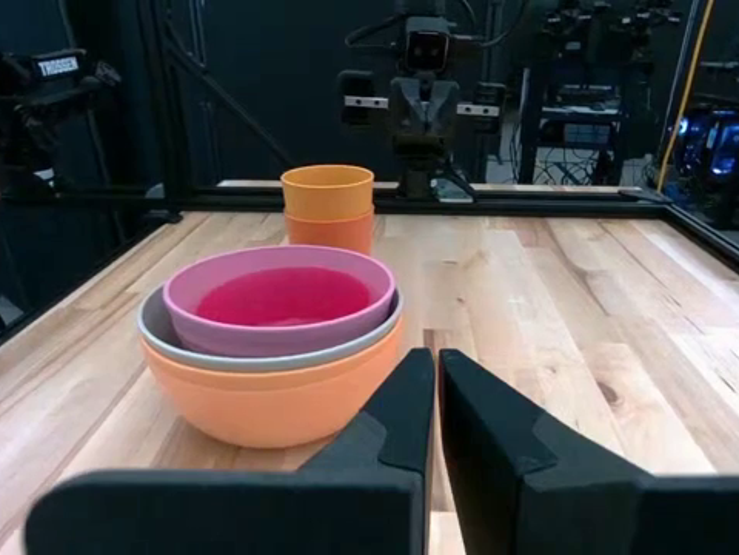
Query: Say whether the surface at x=624, y=137 is located less than 130 in from the camera that shot this.
A: No
B: Yes
Result: B
Query: Does the surface at x=607, y=207 lie beyond 20 in of the camera?
A: No
B: Yes
Result: B
Query: What distance is the surface at x=107, y=42 from the camera at?
A: 250.5 in
B: 123.5 in
C: 507.8 in
D: 60.9 in
Result: D
Query: Which is further into the scene, the surface at x=224, y=446 or the surface at x=701, y=363?
A: the surface at x=224, y=446
B: the surface at x=701, y=363
Result: B
Query: I want the one farther from the camera, the surface at x=458, y=39 or the surface at x=631, y=99.
A: the surface at x=458, y=39
B: the surface at x=631, y=99
Result: B
